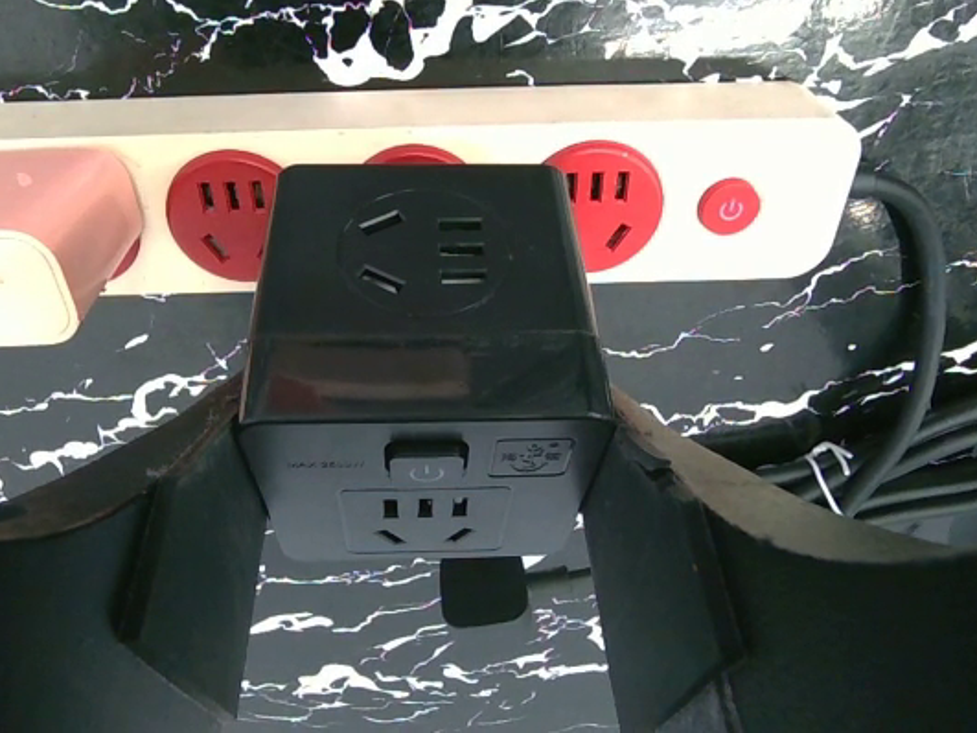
Q: Determine the physical width of the red switch. (Unit: cm)
A: Around 1.5 cm.
Q: For this image, determine the depth of the red switch. (Unit: cm)
A: Around 18.2 cm.
